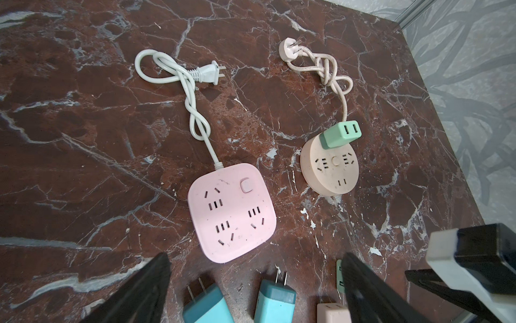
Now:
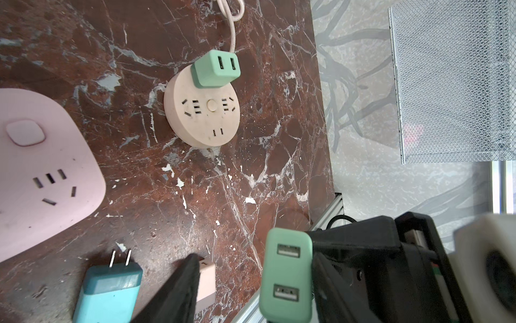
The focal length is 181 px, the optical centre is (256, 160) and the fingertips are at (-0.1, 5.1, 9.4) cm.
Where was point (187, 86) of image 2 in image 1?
[318, 149]
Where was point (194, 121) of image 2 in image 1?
[324, 174]
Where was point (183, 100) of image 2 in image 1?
[316, 159]
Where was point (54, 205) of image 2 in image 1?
[255, 228]
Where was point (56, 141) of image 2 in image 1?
[256, 190]
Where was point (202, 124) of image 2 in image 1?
[329, 176]
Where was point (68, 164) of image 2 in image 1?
[261, 203]
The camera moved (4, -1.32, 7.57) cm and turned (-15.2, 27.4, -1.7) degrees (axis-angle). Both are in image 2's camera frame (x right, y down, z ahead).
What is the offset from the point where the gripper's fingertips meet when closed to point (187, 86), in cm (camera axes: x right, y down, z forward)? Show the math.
In image 1: (318, 149)
Lens distortion: small
With the camera's turn undone = (318, 149) rotated by (15.2, -27.4, 1.7) degrees = (230, 100)
Shift in x = 230 - 187 = 43 px
Pixels from centre = 230 - 256 = -26 px
Depth = (focal length × move right - pixels from centre × move ahead) / shift = (181 × 4 - (-26) × 7.57) / 43 = (724 - (-196.82)) / 43 = 920.82 / 43 = 21.4 cm
Right of the camera ≈ -8.1 cm
Down from the camera ≈ -8.2 cm
Offset = (right, down, depth) - fingertips = (-8.1, -8.2, 21.4) - (-0.1, 5.1, 9.4) = (-8.0, -13.3, 12.0) cm
Between the fingers? no
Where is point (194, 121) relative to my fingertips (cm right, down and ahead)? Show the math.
In image 1: (324, 174)
Lens distortion: small
With the camera's turn undone = (324, 174) rotated by (15.2, -27.4, 1.7) degrees = (235, 126)
Shift in x = 235 - 194 = 41 px
Pixels from centre = 235 - 256 = -21 px
Depth = (focal length × move right - pixels from centre × move ahead) / shift = (181 × 4 - (-21) × 7.57) / 41 = (724 - (-158.97)) / 41 = 882.97 / 41 = 21.5 cm
Right of the camera ≈ -7.4 cm
Down from the camera ≈ -4.4 cm
Offset = (right, down, depth) - fingertips = (-7.4, -4.4, 21.5) - (-0.1, 5.1, 9.4) = (-7.3, -9.5, 12.1) cm
Between the fingers? no
